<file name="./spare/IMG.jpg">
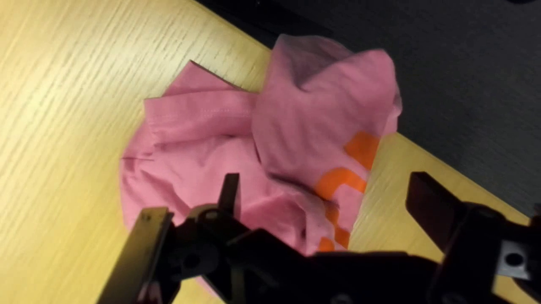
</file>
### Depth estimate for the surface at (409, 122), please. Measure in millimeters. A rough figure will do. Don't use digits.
one thousand twenty-six millimetres

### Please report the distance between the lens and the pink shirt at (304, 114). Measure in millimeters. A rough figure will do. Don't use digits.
two hundred twenty-three millimetres

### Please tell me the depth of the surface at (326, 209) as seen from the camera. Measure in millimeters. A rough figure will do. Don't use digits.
two hundred thirty-eight millimetres

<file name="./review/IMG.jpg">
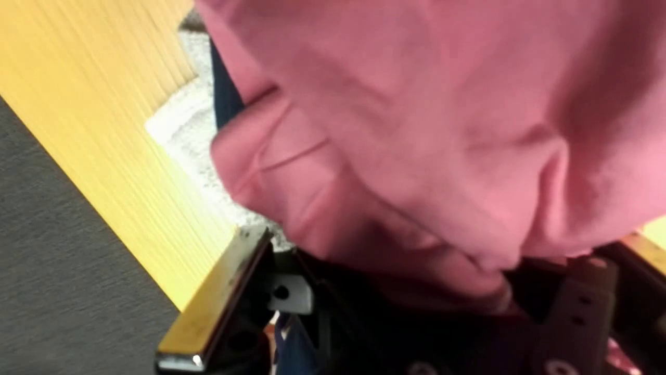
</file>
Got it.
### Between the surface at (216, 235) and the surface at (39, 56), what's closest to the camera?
the surface at (39, 56)

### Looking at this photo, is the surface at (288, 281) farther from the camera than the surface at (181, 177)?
no

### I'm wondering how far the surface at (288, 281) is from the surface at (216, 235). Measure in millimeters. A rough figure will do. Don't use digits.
one hundred seventy millimetres

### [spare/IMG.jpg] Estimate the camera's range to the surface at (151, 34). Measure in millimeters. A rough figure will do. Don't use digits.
two hundred twenty-five millimetres

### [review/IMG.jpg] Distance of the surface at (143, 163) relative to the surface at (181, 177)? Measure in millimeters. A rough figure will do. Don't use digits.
twenty-five millimetres

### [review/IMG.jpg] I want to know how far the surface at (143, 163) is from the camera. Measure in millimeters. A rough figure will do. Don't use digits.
two hundred forty-two millimetres

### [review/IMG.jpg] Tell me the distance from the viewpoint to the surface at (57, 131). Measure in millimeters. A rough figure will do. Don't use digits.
two hundred thirty-two millimetres

